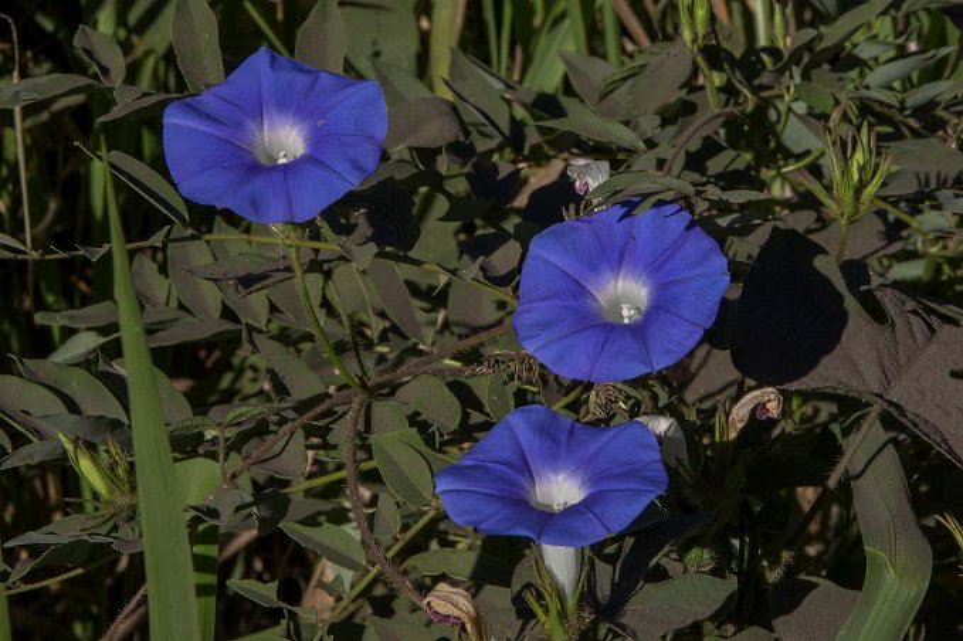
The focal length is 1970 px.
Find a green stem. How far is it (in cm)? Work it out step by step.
Position in the image: (316, 321)
Endpoints: (285, 243), (358, 390)
Size in pixels = sqrt((358 - 285)^2 + (390 - 243)^2) = 164 px
Physical size ≈ 3.4 cm
Depth = focal length * physical size / size in pixels = 1970 * 3.4 / 164 = 40.8 cm
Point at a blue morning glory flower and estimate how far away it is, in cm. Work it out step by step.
Position in the image: (555, 480)
Endpoints: (436, 488), (663, 471)
Size in pixels = sqrt((663 - 436)^2 + (488 - 471)^2) = 228 px
Physical size ≈ 4.2 cm
Depth = focal length * physical size / size in pixels = 1970 * 4.2 / 228 = 36.3 cm
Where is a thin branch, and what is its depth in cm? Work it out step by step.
Position in the image: (373, 387)
Endpoints: (229, 478), (509, 322)
Size in pixels = sqrt((509 - 229)^2 + (478 - 322)^2) = 321 px
Physical size ≈ 6.9 cm
Depth = focal length * physical size / size in pixels = 1970 * 6.9 / 321 = 42.3 cm
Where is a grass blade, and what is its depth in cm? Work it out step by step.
Position in the image: (885, 543)
Endpoints: (877, 421), (891, 637)
Size in pixels = sqrt((891 - 877)^2 + (637 - 421)^2) = 216 px
Physical size ≈ 4.3 cm
Depth = focal length * physical size / size in pixels = 1970 * 4.3 / 216 = 39.2 cm
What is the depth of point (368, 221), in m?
0.44
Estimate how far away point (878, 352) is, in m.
0.41
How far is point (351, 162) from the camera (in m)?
0.39
